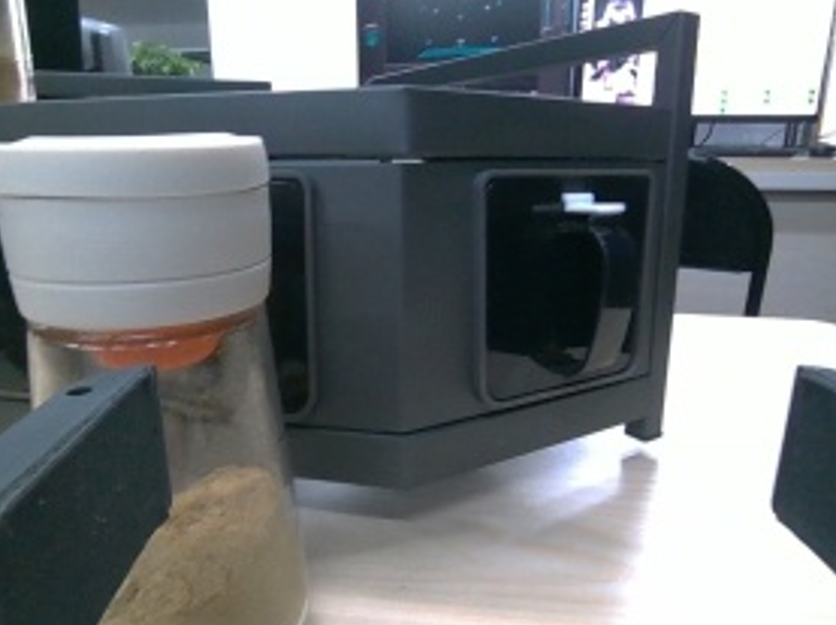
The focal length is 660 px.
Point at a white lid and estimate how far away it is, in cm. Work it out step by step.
Location: (137, 240)
Endpoints: (2, 234), (271, 228)
Size in pixels = √((271 − 2)² + (234 − 228)²) = 269 px
Actual size ≈ 5.4 cm
Depth = focal length × actual size / size in pixels = 660 × 5.4 / 269 = 13.2 cm
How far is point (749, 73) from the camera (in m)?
1.66
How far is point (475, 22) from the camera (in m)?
1.84
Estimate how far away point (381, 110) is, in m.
0.20
